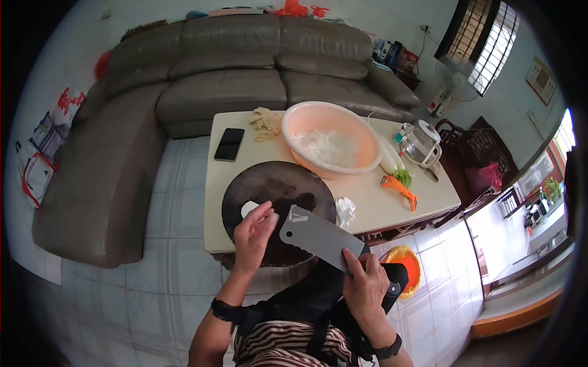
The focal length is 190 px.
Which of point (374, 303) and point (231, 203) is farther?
point (231, 203)

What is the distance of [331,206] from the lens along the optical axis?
1.740ft

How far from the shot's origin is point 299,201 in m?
0.525

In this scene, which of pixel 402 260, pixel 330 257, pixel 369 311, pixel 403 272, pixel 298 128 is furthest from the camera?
pixel 402 260

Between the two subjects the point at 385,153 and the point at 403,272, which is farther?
the point at 385,153

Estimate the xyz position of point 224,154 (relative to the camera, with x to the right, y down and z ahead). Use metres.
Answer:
(-0.236, -0.136, 0.614)

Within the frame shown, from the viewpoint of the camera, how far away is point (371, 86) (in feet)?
4.181

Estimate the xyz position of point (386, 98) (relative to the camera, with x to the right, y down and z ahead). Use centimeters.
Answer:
(73.6, -74.4, 120.5)

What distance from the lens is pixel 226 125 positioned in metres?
0.684

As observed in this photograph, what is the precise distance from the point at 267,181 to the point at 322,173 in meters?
0.180

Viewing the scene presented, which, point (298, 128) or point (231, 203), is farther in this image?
point (298, 128)

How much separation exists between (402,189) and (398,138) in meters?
0.354

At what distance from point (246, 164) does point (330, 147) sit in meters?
0.316

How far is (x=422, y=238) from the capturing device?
1164 millimetres

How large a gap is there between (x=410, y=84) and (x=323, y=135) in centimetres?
180.2

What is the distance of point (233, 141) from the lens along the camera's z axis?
2.143ft

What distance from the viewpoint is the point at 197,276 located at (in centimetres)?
80.9

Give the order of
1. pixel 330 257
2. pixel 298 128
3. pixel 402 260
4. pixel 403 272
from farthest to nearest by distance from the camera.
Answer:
pixel 402 260
pixel 298 128
pixel 403 272
pixel 330 257

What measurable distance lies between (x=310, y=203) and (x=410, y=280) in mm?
716

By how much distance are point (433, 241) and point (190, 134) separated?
198.4cm

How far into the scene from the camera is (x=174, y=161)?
113.1 centimetres

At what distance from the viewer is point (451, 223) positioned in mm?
1368

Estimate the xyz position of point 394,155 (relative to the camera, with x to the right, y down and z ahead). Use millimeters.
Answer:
(437, -162, 711)
